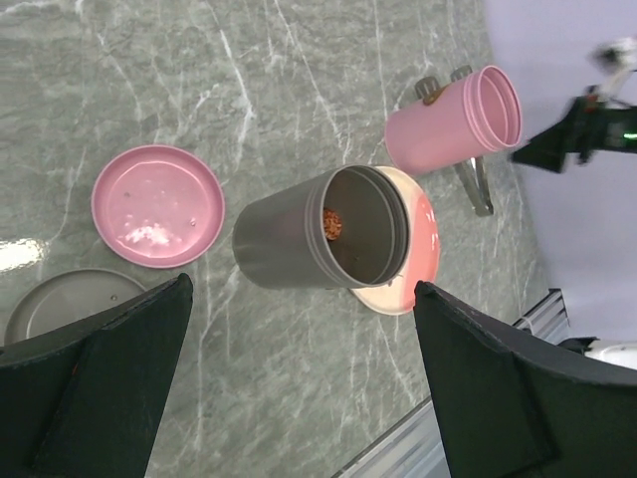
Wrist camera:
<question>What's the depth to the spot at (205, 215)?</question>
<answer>Approximately 38.3 cm.</answer>
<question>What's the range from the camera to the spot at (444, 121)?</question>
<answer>Approximately 50.4 cm.</answer>
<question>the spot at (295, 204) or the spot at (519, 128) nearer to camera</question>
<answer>The spot at (295, 204).</answer>
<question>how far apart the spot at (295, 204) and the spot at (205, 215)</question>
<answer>Approximately 10.5 cm.</answer>
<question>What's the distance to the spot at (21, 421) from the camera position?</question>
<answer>Approximately 6.5 cm.</answer>
